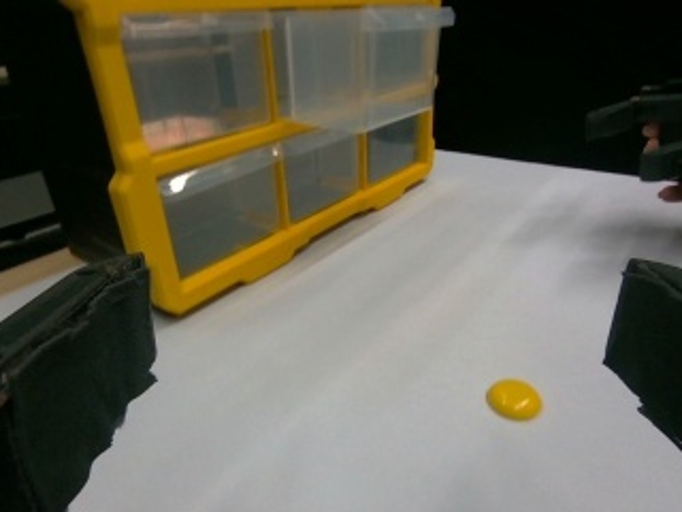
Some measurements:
What is the depth value of point (659, 141), in centimeters?
Point (659, 141) appears at a camera distance of 39.2 cm.
Guess how far point (120, 178) is from the lens. (Unit: centimeters)
The photo places point (120, 178) at a depth of 28.1 cm.
Say the depth of point (163, 331). (Unit: centimeters)
Point (163, 331) has a depth from the camera of 32.8 cm.
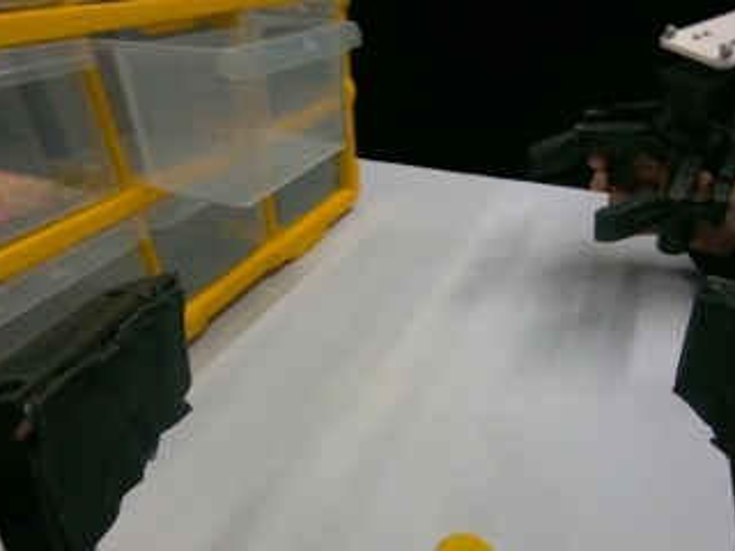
What is the depth value of point (109, 205), in centimeters?
Point (109, 205) appears at a camera distance of 28.2 cm.
Guess how far point (364, 244) is from the lens. (Unit: centimeters)
The photo places point (364, 244) at a depth of 47.2 cm.
Say the depth of point (504, 272). (Unit: centimeters)
Point (504, 272) has a depth from the camera of 42.2 cm.
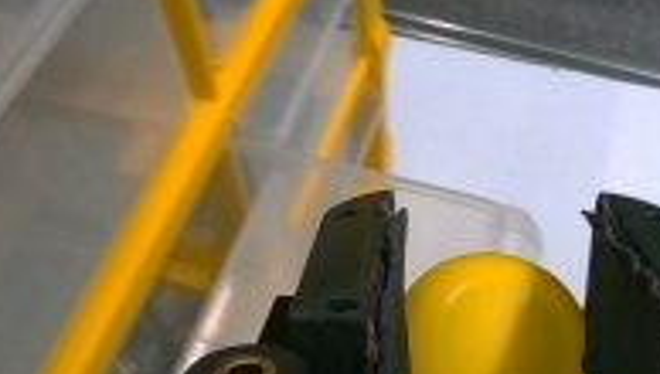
What is the depth value of point (464, 297), in centimeters?
Point (464, 297) appears at a camera distance of 9.7 cm.
Guess how far point (542, 365) is from the lens. (Unit: centimeters)
The photo places point (542, 365) at a depth of 9.4 cm.
Say the depth of point (42, 178). (Unit: centimeters)
Point (42, 178) has a depth from the camera of 15.2 cm.
